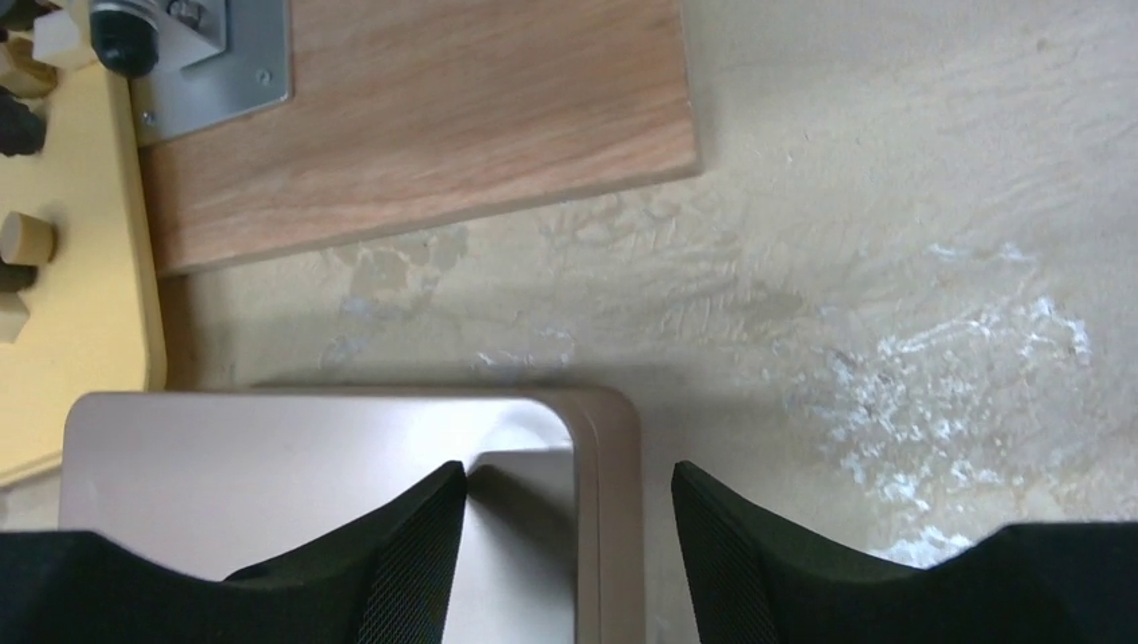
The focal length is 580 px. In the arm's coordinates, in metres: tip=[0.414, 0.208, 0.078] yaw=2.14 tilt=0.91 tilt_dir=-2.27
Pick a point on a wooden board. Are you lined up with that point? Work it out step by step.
Wooden board: at (475, 108)
Spot straight below the gripper: (570, 472)
Gap right in the image ≈ -0.056 m
Gap up in the image ≈ 0.131 m
Image right, in the arm's axes = (cos(yaw), sin(yaw)) = (cos(2.14), sin(2.14)) = (-0.539, 0.842)
Image up, in the arm's axes = (-sin(yaw), cos(yaw)) = (-0.842, -0.539)
Move = gap right * image right + gap up * image up = -0.056 * (-0.539, 0.842) + 0.131 * (-0.842, -0.539) = (-0.080, -0.118) m
Target = tip + move = (0.414, 0.208) + (-0.080, -0.118) = (0.334, 0.090) m
Distance to move = sqrt((-0.080)^2 + (-0.118)^2) = 0.143 m
Lined up (within 0.02 m)? 0.143 >= 0.02, so no
